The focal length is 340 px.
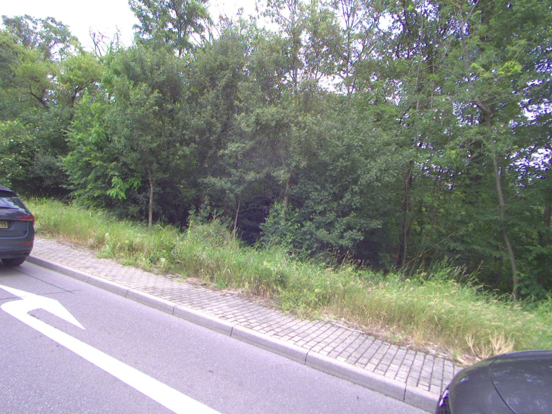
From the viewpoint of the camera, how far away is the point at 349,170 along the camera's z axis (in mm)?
10183

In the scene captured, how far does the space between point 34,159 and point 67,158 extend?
209 inches

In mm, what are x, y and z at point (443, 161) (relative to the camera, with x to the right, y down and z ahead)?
(4784, -1251, 10114)

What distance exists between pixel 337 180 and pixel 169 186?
27.6 ft

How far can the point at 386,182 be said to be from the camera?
997 centimetres

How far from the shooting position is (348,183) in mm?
10168

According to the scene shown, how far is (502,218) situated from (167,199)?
12.4 meters

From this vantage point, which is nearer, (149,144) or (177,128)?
(149,144)

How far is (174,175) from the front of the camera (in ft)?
45.9

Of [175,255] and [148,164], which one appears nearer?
[175,255]

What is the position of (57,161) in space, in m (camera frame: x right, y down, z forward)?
(-11.81, -2.36, 17.78)

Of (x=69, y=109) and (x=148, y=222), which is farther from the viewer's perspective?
(x=69, y=109)

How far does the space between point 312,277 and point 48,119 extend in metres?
18.7

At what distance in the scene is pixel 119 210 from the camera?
1383 centimetres

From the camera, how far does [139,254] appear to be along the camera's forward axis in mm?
7249

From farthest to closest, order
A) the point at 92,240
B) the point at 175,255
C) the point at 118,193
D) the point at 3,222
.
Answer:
the point at 118,193 → the point at 92,240 → the point at 175,255 → the point at 3,222

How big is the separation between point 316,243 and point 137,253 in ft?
16.3

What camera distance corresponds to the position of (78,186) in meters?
16.2

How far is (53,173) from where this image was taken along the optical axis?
18.6 m

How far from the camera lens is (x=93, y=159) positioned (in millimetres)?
14258

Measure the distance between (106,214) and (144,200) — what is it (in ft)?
5.39

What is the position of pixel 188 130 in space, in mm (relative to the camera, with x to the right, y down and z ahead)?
(-3481, -2911, 13353)

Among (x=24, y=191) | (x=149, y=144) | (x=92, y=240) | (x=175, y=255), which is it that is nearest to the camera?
(x=175, y=255)
